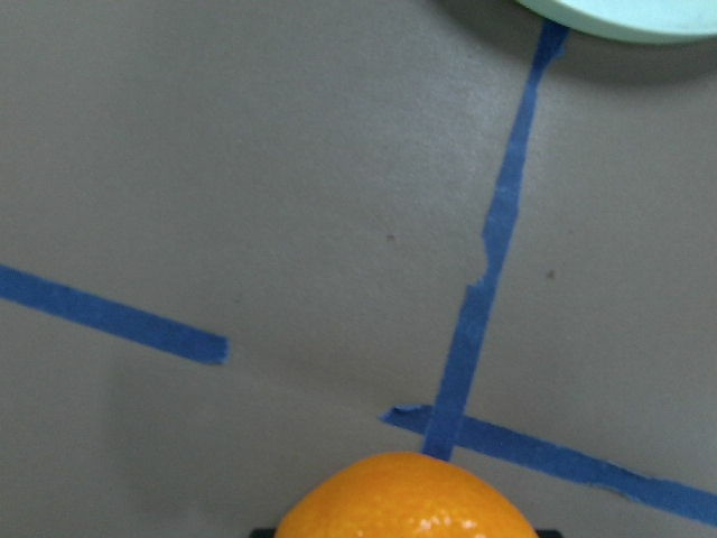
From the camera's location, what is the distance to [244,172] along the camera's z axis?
0.169 m

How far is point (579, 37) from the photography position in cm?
18.4

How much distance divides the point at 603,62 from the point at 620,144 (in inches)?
1.20

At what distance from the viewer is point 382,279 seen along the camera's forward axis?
16.7cm

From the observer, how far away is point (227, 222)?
16.6cm

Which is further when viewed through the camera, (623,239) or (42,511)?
(623,239)

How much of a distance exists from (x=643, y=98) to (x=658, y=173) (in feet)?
0.090

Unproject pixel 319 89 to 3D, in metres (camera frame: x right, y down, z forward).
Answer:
(-0.013, -0.060, 0.174)

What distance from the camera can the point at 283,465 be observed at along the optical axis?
0.517 feet

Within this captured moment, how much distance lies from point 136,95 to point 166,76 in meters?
0.012

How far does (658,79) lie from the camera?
18.4 cm

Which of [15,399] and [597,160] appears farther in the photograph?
[597,160]

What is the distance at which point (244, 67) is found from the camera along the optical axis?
6.82 inches

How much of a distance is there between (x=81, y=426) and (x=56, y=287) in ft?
0.141

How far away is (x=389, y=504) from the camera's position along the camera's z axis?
0.412ft

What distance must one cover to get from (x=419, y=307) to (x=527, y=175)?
0.059m

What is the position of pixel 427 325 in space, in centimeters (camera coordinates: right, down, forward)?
(2.2, 1.9, 16.7)

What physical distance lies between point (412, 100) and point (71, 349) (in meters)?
0.135

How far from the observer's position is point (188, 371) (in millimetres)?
159

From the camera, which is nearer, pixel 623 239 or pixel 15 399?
pixel 15 399

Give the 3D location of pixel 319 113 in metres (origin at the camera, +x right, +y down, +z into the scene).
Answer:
(-0.013, -0.051, 0.173)
